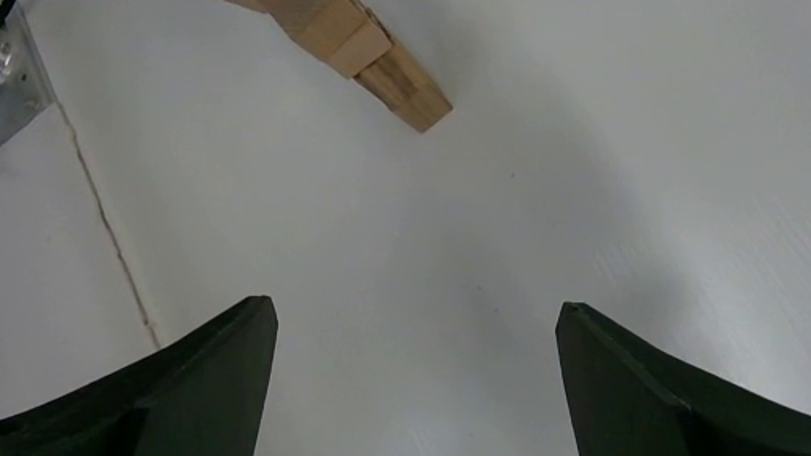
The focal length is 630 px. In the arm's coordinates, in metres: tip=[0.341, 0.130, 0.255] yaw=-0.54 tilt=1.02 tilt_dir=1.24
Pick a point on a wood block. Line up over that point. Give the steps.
Wood block: at (367, 45)
Going straight down, the gripper lands at: (547, 314)
Offset right in the picture: about -0.070 m
Offset up in the picture: about 0.136 m
Picture right, in the arm's axes = (cos(yaw), sin(yaw)) = (cos(-0.54), sin(-0.54)) = (0.858, -0.514)
Picture up, in the arm's axes = (-sin(yaw), cos(yaw)) = (0.514, 0.858)
Move = offset right * picture right + offset up * picture up = -0.070 * (0.858, -0.514) + 0.136 * (0.514, 0.858) = (0.010, 0.153) m
New position = tip + move = (0.341, 0.130) + (0.010, 0.153) = (0.351, 0.283) m
Distance to move = sqrt(0.010^2 + 0.153^2) = 0.153 m
Lined up before moving (within 0.02 m)? 0.153 >= 0.02, so no
